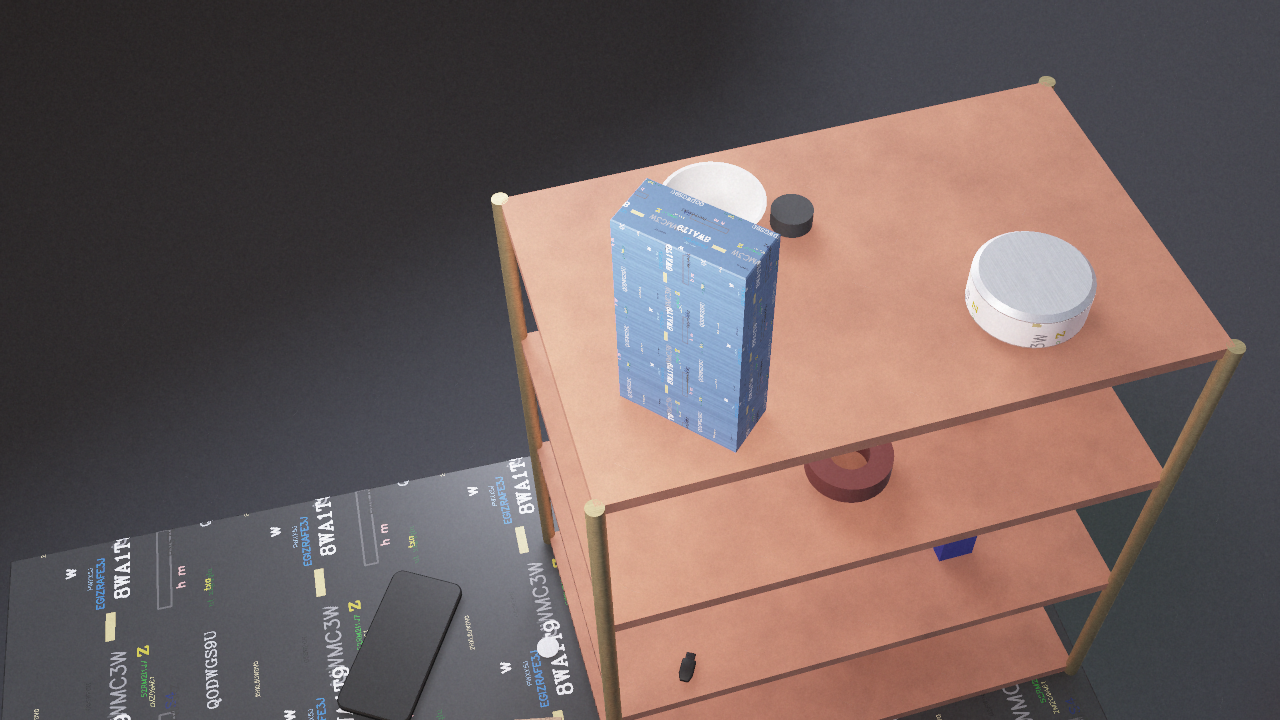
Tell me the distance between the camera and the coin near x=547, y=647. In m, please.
around 1.36 m
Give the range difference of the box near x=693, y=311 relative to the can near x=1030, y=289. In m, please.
around -0.12 m
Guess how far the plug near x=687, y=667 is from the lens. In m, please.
around 1.15 m
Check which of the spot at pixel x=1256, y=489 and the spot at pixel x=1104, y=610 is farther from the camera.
the spot at pixel x=1256, y=489
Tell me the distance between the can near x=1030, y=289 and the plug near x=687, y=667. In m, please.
around 0.44 m
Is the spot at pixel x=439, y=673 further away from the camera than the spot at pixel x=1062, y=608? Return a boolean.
false
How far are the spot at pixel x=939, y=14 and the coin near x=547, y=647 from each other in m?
around 2.33 m
